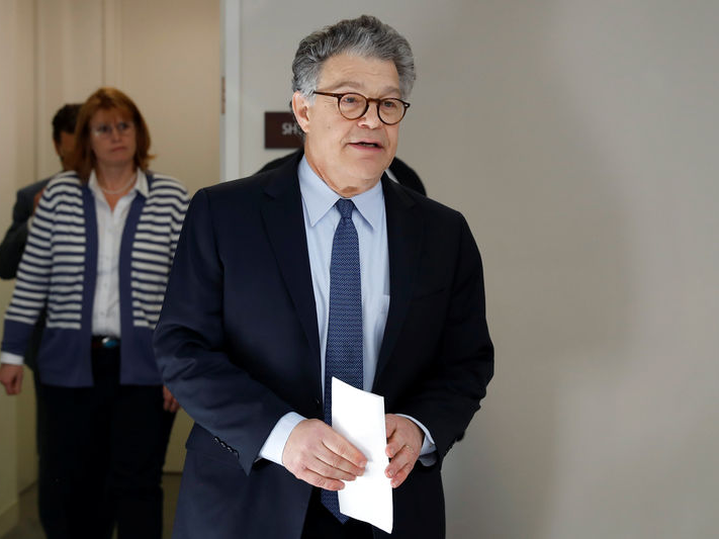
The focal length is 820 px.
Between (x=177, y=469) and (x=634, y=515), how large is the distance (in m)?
2.96

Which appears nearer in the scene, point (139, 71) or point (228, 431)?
point (228, 431)

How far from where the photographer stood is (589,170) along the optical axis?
9.00 ft

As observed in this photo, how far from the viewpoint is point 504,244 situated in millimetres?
2800

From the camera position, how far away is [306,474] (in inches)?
56.4

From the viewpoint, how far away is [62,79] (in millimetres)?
4608

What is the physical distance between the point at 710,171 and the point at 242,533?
1932 millimetres

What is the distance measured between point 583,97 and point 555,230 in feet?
1.46

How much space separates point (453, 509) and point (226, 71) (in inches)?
67.1

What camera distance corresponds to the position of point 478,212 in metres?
2.82

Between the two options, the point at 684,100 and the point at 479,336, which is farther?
the point at 684,100

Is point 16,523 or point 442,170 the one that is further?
point 16,523

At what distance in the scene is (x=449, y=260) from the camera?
1.72m

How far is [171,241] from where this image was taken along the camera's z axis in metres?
3.06

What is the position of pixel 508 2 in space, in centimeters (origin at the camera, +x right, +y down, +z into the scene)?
(50, -89, 277)

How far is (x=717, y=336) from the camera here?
2673mm

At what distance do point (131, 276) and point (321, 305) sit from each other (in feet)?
5.11

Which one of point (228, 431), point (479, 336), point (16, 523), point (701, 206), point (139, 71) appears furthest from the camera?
point (139, 71)

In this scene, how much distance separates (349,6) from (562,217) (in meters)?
1.02

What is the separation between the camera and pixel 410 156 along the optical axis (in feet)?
9.30

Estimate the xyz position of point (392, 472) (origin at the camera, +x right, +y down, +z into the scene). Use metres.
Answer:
(0.06, 0.36, 1.46)

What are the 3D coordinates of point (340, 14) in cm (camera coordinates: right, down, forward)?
(-7, -87, 281)

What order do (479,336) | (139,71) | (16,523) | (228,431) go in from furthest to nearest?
(139,71)
(16,523)
(479,336)
(228,431)
